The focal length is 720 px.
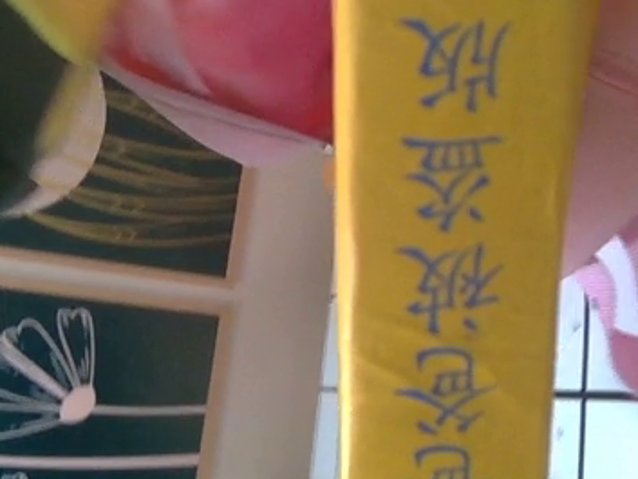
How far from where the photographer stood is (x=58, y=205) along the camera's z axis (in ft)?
2.74

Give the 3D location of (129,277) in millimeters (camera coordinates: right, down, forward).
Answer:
(-211, 43, 837)

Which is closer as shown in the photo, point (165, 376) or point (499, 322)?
point (499, 322)

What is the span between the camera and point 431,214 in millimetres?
45

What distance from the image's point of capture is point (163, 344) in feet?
2.72

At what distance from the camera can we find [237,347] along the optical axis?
842 millimetres

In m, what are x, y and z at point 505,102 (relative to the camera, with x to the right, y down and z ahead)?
(0.012, -0.009, 0.044)

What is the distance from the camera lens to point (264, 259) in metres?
0.87

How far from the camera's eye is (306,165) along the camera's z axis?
35.18 inches

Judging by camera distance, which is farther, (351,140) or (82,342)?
(82,342)

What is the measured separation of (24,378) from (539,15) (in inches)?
32.75

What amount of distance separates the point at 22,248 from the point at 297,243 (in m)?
0.30

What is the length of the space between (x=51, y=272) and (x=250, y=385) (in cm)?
25.1

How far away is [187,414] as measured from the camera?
81.9cm

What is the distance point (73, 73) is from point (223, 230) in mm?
651

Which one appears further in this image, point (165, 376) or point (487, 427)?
point (165, 376)

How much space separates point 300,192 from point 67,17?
2.192ft

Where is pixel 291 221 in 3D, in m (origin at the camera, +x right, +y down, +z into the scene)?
(-0.031, -0.021, 0.875)

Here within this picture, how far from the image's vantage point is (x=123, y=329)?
0.82m

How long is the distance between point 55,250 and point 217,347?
20.7 cm

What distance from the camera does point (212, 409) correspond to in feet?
2.70
